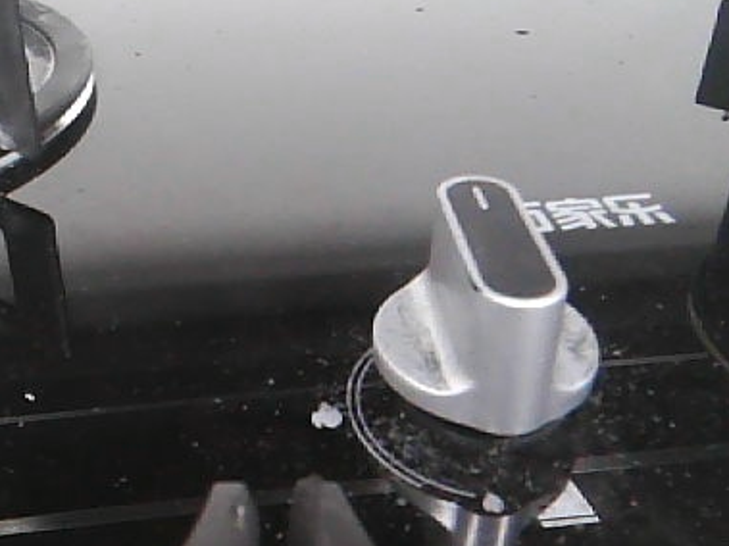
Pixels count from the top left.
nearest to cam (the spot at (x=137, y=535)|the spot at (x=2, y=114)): the spot at (x=137, y=535)
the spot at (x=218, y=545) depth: 0.094 metres
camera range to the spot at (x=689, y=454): 0.195 metres
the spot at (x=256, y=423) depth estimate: 0.191 metres
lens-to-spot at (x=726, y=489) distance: 0.188 metres
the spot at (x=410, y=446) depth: 0.185 metres
